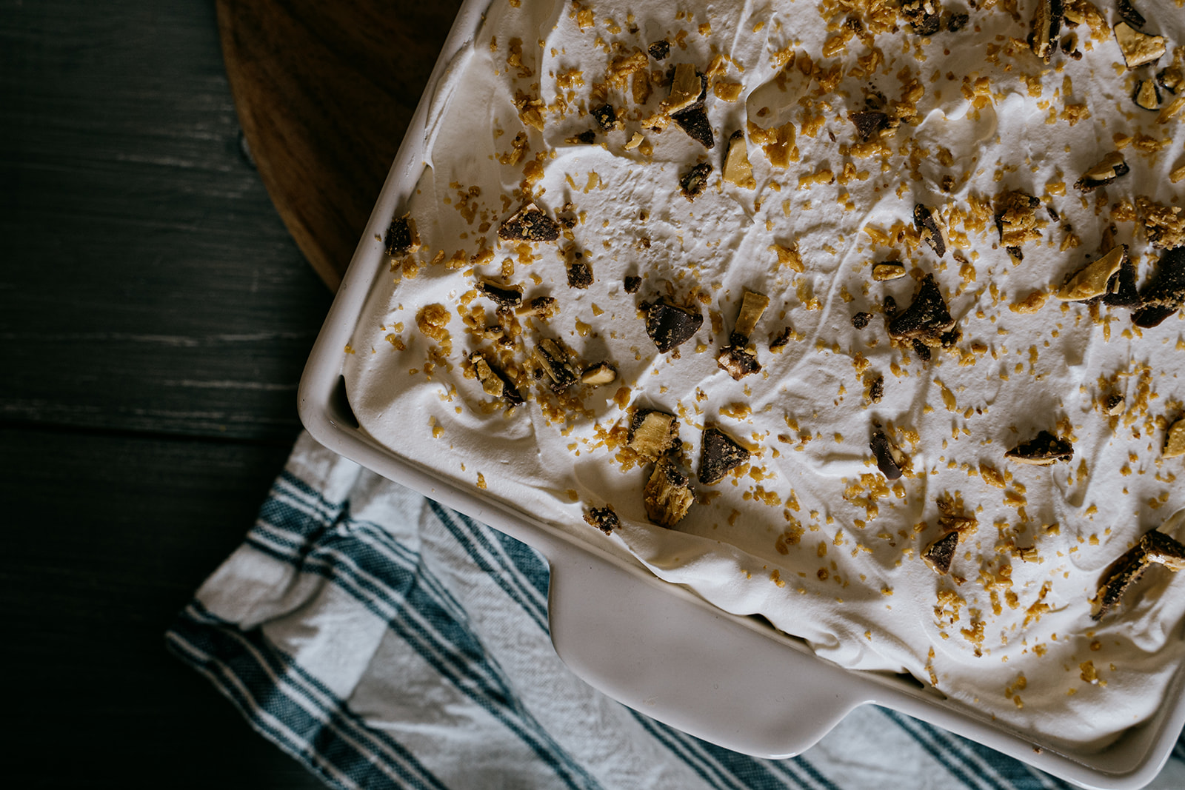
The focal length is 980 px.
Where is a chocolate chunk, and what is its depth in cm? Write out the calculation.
Location: (1042, 450)
Edges: (1004, 454), (1072, 448)
Size in pixels = √((1072 − 1004)² + (454 − 448)²) = 68 px
True size ≈ 1.8 cm
Depth = focal length × true size / size in pixels = 980 × 1.8 / 68 = 25.9 cm
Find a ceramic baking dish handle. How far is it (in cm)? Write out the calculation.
Location: (691, 663)
Edges: (549, 597), (833, 725)
Size in pixels = √((833 − 549)² + (725 − 597)²) = 312 px
True size ≈ 8.4 cm
Depth = focal length × true size / size in pixels = 980 × 8.4 / 312 = 26.4 cm
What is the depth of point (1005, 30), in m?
0.26
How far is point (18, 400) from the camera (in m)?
0.35
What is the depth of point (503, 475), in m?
0.26
